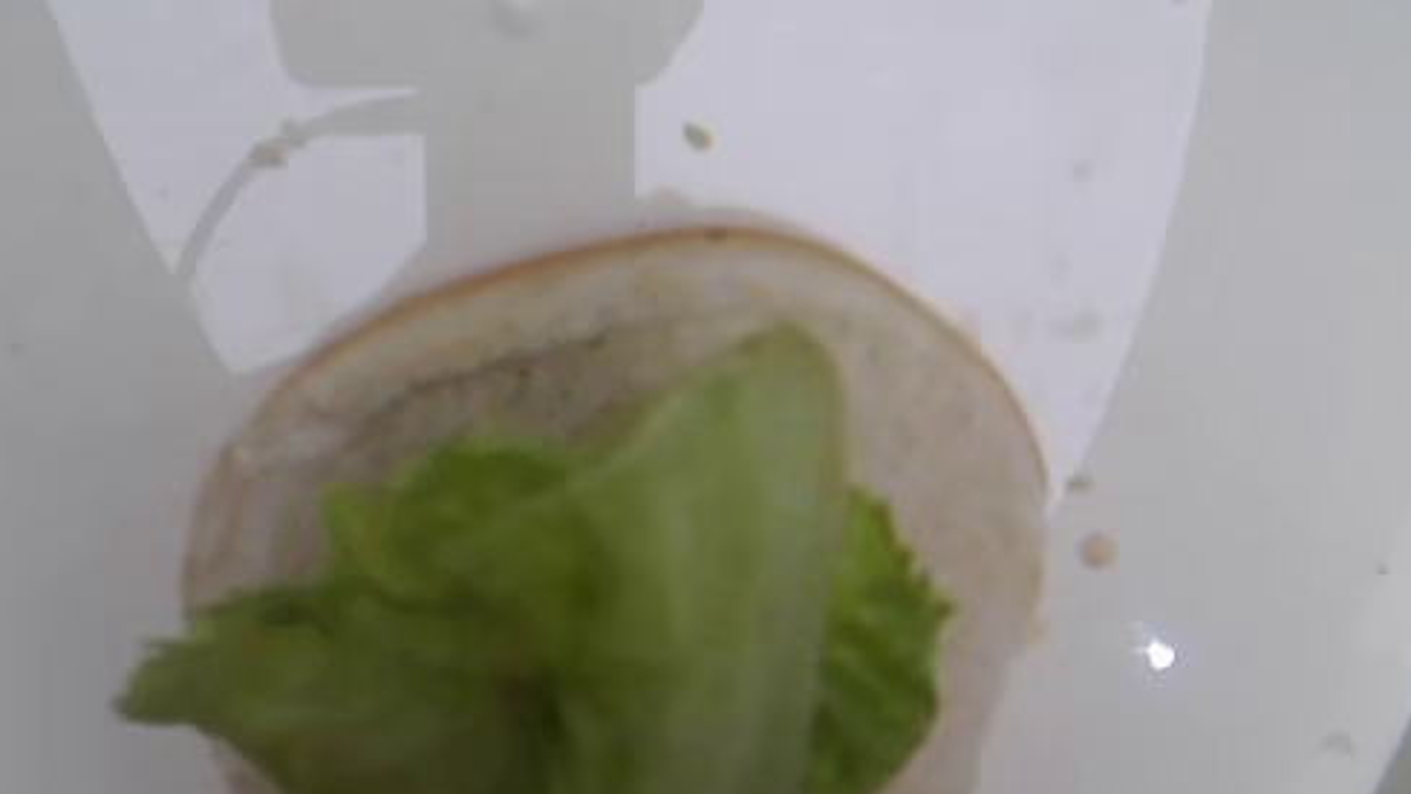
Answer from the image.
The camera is 0.14 m above the table.
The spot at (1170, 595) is 0.00 m above the table.
